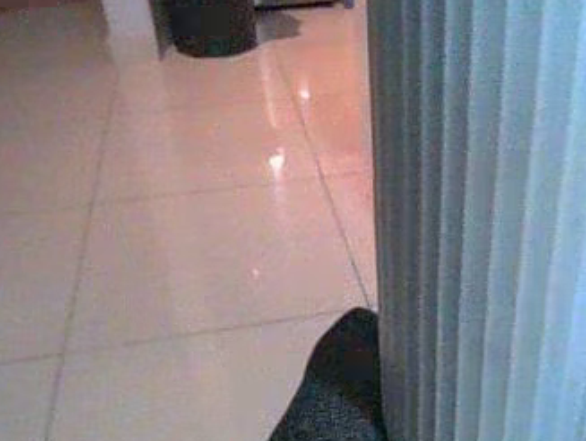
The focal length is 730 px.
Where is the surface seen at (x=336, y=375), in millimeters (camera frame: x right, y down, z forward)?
(5, 17, 77)

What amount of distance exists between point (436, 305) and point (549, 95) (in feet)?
0.063

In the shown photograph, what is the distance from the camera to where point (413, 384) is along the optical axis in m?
0.064

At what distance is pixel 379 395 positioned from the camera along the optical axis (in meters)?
0.074

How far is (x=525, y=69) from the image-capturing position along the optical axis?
5.3 centimetres

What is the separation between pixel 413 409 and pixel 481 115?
0.028 metres

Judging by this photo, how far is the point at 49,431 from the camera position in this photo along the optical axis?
3.672 ft

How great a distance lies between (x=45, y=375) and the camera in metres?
1.230

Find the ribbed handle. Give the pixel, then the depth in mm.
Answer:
(502, 260), 57 mm

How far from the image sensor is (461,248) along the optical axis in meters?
0.058

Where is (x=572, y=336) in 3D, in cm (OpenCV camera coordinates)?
(2.4, 1.0, 5.9)

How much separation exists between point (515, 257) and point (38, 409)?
1211mm

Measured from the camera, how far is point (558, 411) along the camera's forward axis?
61mm

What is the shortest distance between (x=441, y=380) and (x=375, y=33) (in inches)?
1.19

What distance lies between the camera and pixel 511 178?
0.180 feet
